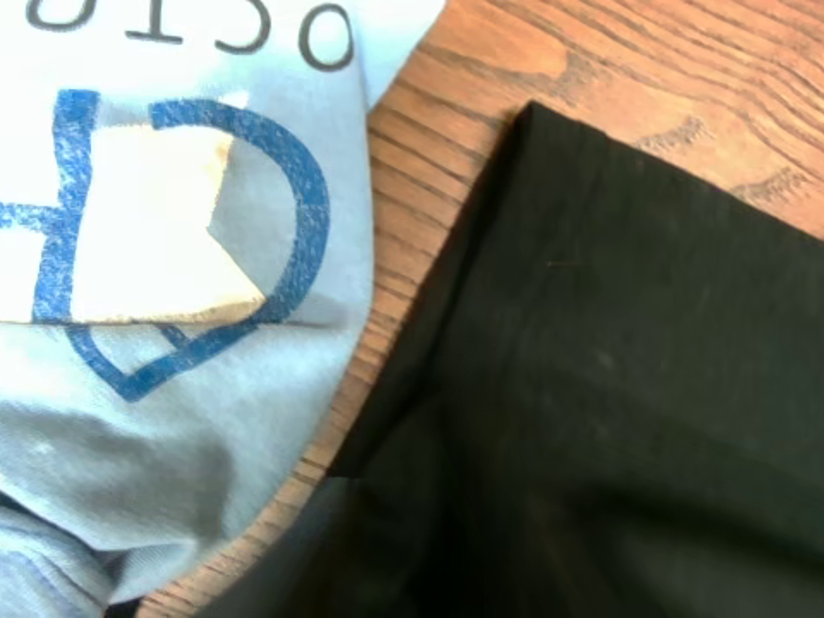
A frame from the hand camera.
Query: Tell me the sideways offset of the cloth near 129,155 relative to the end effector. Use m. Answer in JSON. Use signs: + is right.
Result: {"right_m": -0.065}
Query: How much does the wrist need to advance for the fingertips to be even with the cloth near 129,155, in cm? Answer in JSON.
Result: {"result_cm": 4.8}
